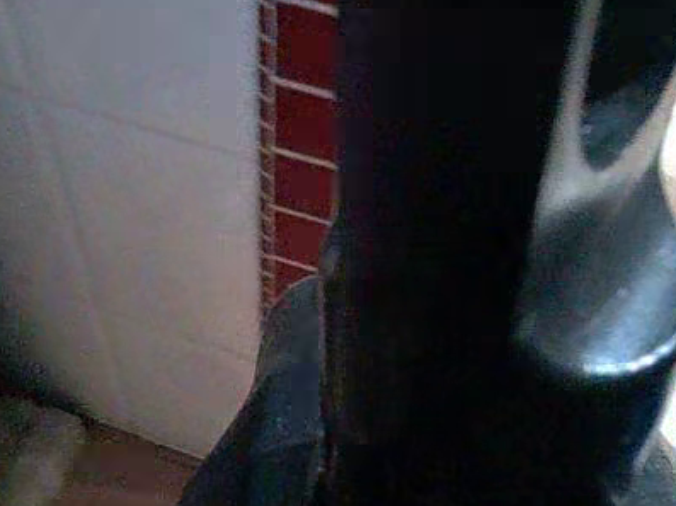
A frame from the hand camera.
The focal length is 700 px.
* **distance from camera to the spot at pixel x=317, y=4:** 357 mm.
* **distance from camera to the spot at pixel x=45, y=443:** 814 mm.
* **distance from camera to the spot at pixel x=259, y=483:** 60 mm.
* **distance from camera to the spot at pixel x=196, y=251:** 542 mm.
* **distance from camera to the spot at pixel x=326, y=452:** 59 mm.
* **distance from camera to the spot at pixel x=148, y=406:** 797 mm.
